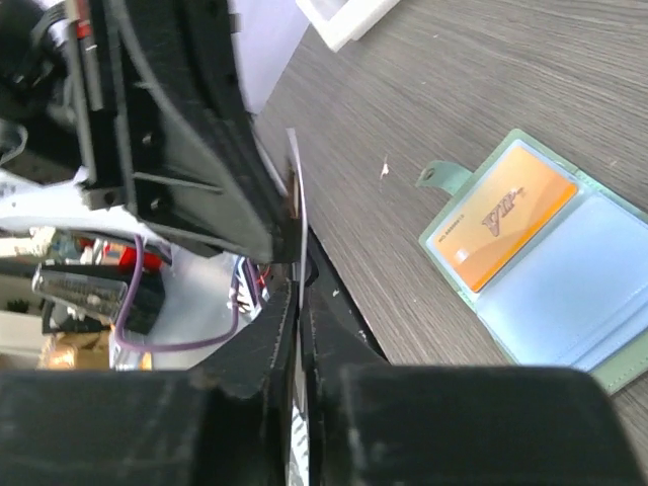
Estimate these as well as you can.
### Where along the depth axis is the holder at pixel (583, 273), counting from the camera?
About 233 mm.

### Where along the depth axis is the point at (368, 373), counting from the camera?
About 34 mm.

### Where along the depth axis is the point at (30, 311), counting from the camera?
About 3844 mm.

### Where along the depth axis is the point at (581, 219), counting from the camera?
About 242 mm.

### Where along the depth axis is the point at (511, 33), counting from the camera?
About 330 mm.

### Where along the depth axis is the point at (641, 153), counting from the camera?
About 240 mm.

